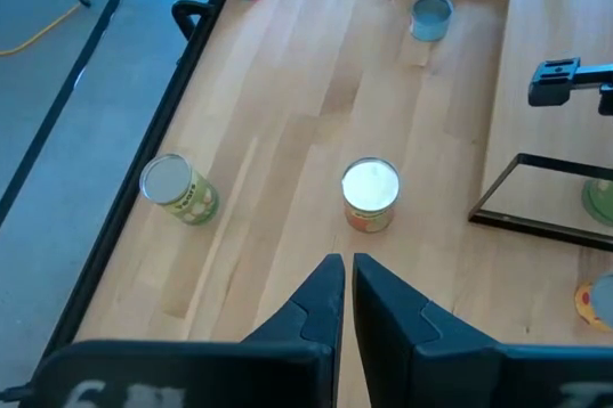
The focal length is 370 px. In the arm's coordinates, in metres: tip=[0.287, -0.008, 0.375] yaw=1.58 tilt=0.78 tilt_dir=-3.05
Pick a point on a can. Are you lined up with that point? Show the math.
Can: at (174, 185)
Going straight down, the gripper lands at: (345, 349)
Gap right in the image ≈ -0.204 m
Gap up in the image ≈ 0.187 m
Image right, in the arm's axes = (cos(yaw), sin(yaw)) = (cos(1.58), sin(1.58)) = (-0.009, 1.000)
Image up, in the arm's axes = (-sin(yaw), cos(yaw)) = (-1.000, -0.009)
Move = gap right * image right + gap up * image up = -0.204 * (-0.009, 1.000) + 0.187 * (-1.000, -0.009) = (-0.185, -0.206) m
New position = tip + move = (0.287, -0.008) + (-0.185, -0.206) = (0.102, -0.214) m
Length of the move = sqrt((-0.185)^2 + (-0.206)^2) = 0.277 m
Lined up (within 0.02 m)? 0.277 >= 0.02, so no
